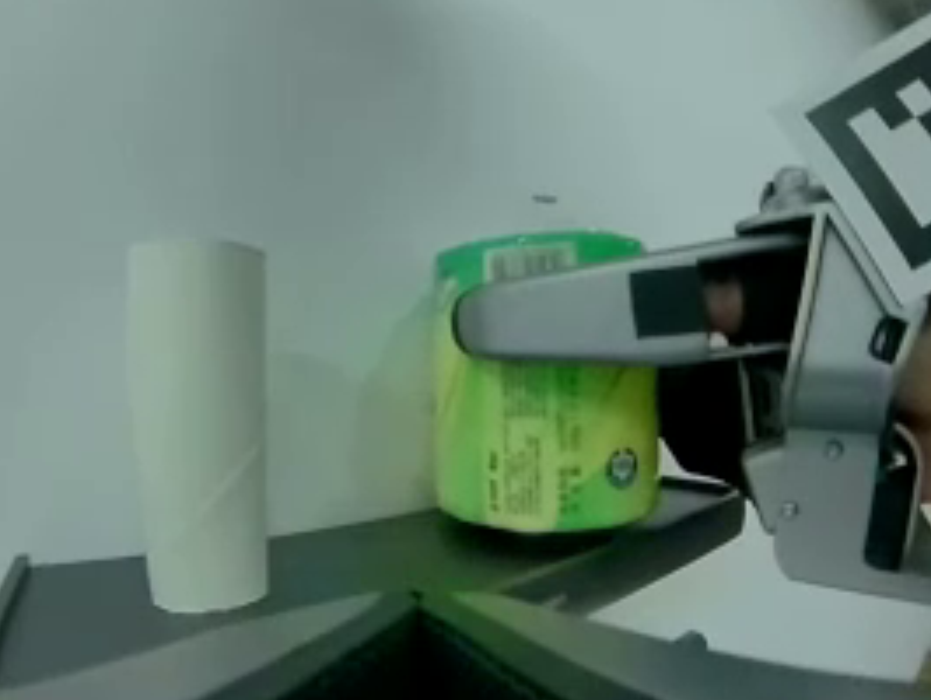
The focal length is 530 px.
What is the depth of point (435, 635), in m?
0.095
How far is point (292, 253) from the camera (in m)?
0.213
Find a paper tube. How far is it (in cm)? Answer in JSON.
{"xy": [194, 295], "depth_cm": 13.4}
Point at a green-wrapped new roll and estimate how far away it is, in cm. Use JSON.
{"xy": [537, 449], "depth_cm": 17.3}
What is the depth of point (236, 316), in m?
0.141
